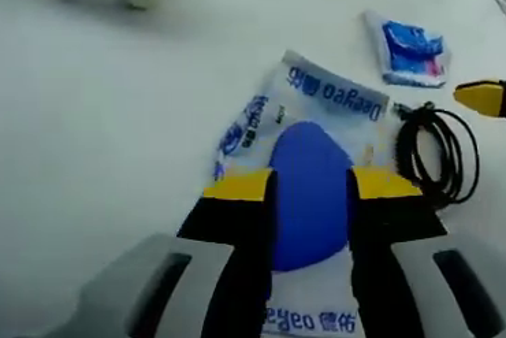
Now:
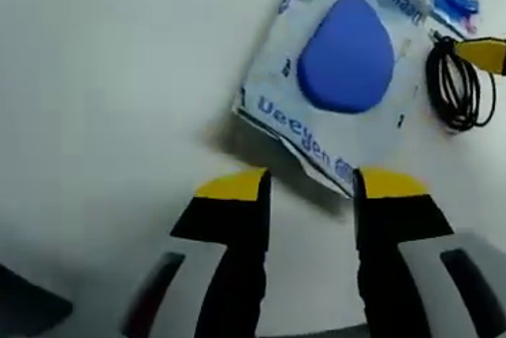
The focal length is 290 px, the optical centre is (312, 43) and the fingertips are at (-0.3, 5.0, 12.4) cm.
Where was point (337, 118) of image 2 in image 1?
[312, 271]
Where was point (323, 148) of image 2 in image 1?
[303, 312]
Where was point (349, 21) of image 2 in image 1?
[299, 157]
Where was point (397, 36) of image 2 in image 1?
[356, 145]
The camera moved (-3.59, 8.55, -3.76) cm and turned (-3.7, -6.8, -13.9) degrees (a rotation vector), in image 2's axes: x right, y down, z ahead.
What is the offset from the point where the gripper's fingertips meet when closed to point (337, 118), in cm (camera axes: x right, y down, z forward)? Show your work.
Same point in image 1: (312, 271)
Lens distortion: too large to triangulate
Depth ≈ 18.9 cm
Right of the camera = (x - centre x) × depth / focal length = (337 - 312) × 18.9 / 290 = 1.6 cm
Down from the camera = (y - centre y) × depth / focal length = (118 - 43) × 18.9 / 290 = 4.9 cm
From the fingertips = (right, down, depth) - fingertips = (1.6, 4.9, 18.9) - (-0.3, 5.0, 12.4) = (1.9, -0.1, 6.5) cm
Between the fingers? no
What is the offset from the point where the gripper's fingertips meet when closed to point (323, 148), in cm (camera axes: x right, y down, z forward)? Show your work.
Same point in image 1: (303, 312)
Lens distortion: too large to triangulate
Depth ≈ 16.5 cm
Right of the camera ≈ 0.7 cm
Down from the camera ≈ 6.3 cm
From the fingertips = (right, down, depth) - fingertips = (0.7, 6.3, 16.5) - (-0.3, 5.0, 12.4) = (1.0, 1.3, 4.1) cm
Between the fingers? no
